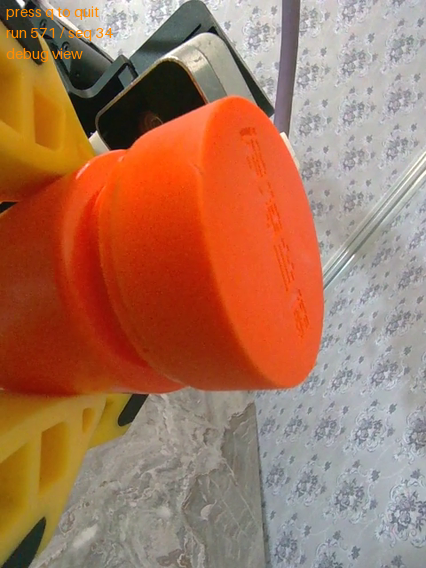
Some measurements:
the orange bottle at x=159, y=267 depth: 5 cm
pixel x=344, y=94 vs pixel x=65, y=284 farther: Pixel x=344, y=94
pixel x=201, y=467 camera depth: 56 cm
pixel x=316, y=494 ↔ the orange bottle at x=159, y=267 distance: 56 cm
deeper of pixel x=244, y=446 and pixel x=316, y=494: Pixel x=244, y=446
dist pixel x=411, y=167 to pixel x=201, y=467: 70 cm
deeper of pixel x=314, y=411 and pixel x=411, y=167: Pixel x=411, y=167
